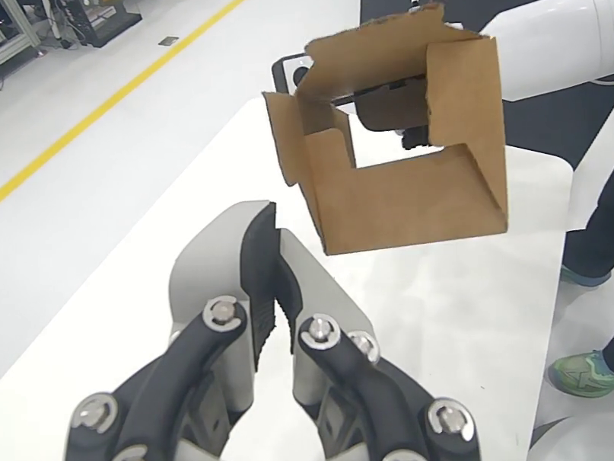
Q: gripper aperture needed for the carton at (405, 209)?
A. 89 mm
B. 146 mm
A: A
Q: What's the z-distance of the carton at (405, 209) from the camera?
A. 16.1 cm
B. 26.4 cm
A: A
